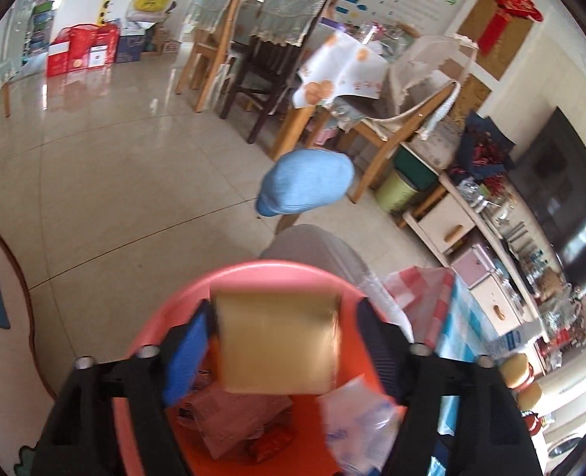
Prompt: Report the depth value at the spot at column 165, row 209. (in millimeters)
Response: 779

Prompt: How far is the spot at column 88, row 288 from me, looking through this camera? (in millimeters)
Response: 492

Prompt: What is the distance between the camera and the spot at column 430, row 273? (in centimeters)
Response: 49.5

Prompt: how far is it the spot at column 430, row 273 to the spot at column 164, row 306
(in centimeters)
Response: 54.5

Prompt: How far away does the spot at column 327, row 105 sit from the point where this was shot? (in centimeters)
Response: 113.6

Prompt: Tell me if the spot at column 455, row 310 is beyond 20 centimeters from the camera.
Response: Yep

